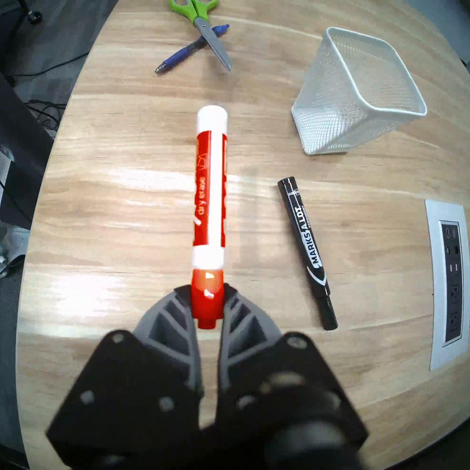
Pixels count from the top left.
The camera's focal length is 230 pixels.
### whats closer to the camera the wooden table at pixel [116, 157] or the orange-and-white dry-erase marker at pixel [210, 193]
the orange-and-white dry-erase marker

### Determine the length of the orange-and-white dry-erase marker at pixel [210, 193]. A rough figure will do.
5 inches

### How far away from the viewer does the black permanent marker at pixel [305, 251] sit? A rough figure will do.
9 inches

